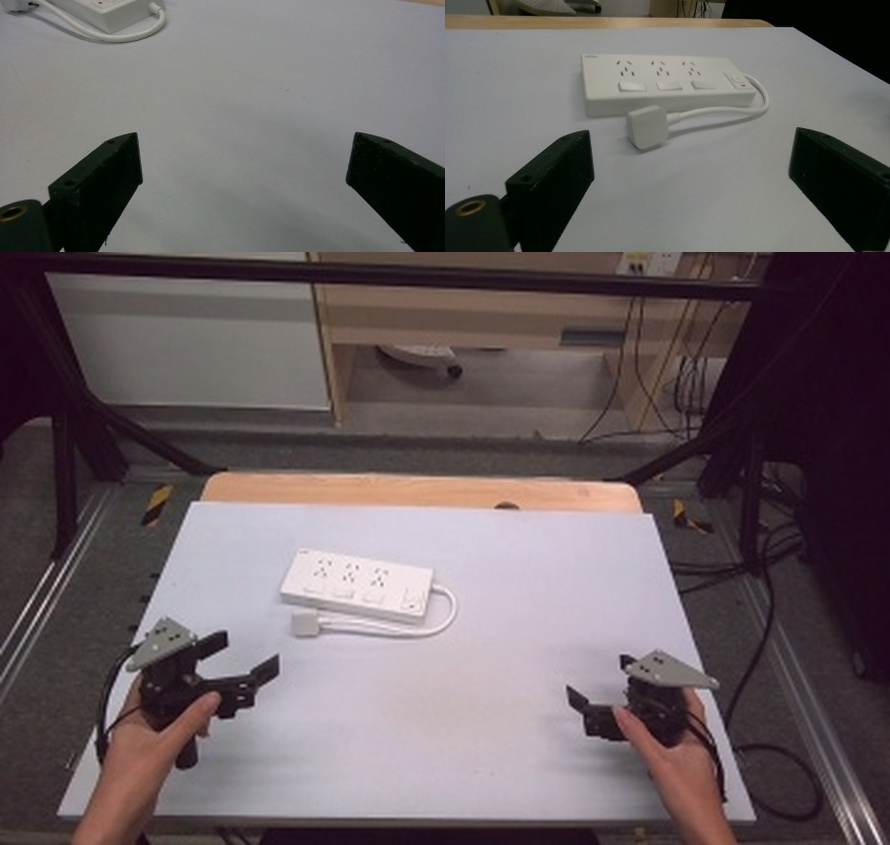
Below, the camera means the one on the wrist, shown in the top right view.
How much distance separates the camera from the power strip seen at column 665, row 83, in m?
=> 0.265 m.
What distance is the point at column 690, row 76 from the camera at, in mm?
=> 289 mm.
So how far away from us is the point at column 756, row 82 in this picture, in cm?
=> 35.2 cm.
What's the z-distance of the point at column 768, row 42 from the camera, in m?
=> 0.508 m.
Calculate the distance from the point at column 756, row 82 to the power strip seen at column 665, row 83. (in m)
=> 0.166 m.
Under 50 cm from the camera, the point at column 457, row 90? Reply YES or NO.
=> YES.
